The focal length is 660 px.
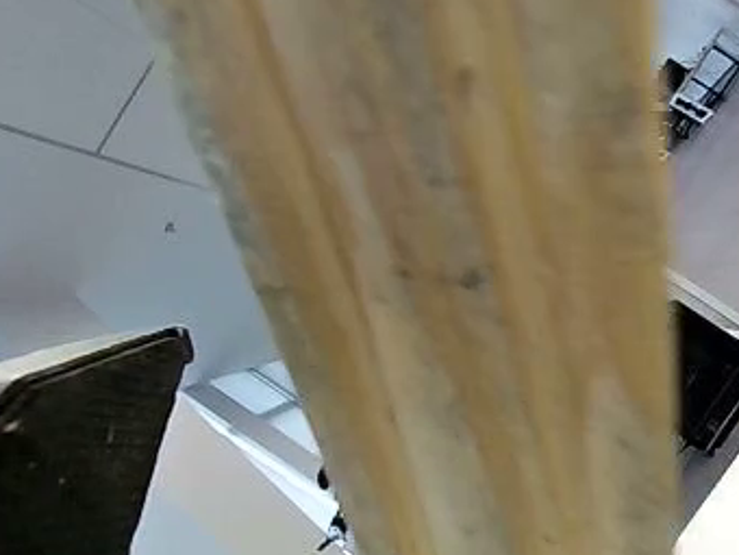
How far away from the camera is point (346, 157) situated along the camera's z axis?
0.050m

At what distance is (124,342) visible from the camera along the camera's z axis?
0.315 ft

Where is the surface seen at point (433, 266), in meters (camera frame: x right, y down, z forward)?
(0.005, -0.001, 0.053)

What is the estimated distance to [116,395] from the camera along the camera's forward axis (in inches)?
3.51

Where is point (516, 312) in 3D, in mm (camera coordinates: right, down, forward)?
(12, 3, 54)

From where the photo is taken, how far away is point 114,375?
0.089 metres

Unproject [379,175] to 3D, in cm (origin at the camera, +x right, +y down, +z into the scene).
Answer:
(0.1, -0.8, 5.0)

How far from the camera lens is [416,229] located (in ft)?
0.169

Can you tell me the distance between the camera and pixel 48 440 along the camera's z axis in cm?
7.7

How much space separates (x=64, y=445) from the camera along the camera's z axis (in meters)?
0.079

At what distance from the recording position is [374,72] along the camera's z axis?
0.153 ft

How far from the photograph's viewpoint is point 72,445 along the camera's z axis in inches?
3.16
